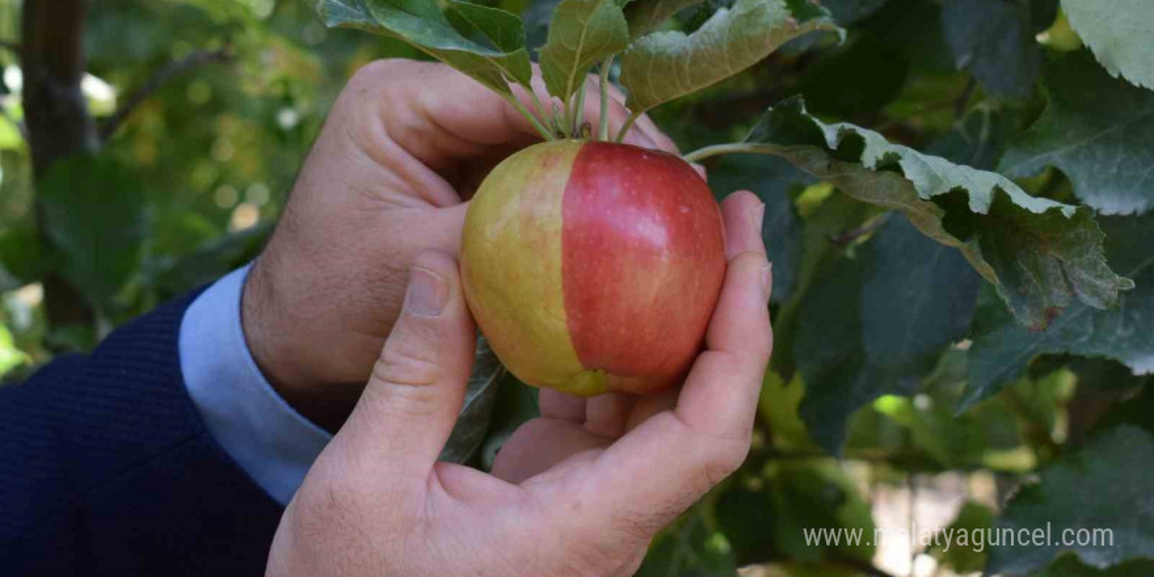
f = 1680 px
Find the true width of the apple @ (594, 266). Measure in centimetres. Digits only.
7.5
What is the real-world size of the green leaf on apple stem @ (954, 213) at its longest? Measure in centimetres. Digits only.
11.5
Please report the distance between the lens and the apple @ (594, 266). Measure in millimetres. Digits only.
477
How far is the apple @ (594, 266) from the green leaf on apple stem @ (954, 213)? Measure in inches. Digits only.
4.1
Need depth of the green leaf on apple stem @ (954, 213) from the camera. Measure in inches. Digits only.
19.1
